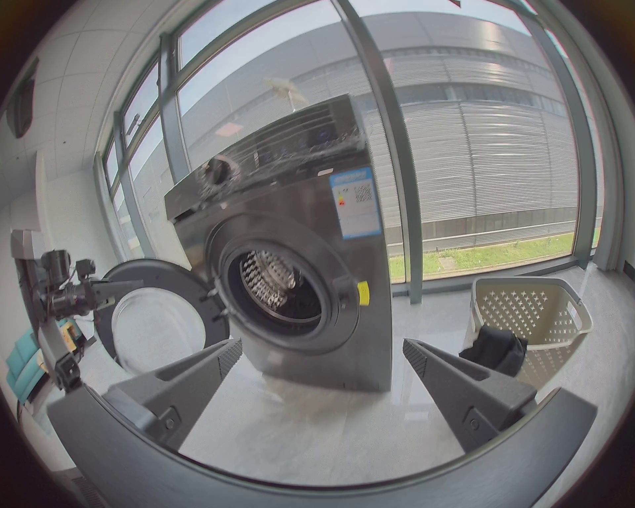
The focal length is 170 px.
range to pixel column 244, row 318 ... 518mm
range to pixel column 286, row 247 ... 355mm
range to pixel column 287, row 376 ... 610mm
